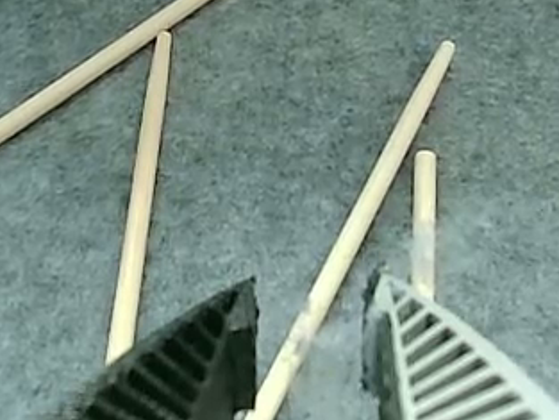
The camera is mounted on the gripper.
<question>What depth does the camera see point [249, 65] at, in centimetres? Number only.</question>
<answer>22.2</answer>
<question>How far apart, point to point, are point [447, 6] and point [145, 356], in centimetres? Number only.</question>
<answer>16.0</answer>
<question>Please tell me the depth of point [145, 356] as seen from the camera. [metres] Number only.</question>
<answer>0.115</answer>
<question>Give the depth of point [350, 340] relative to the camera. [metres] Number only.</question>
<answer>0.195</answer>
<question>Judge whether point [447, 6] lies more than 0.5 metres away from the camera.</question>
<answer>no</answer>
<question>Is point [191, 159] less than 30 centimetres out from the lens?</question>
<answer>yes</answer>
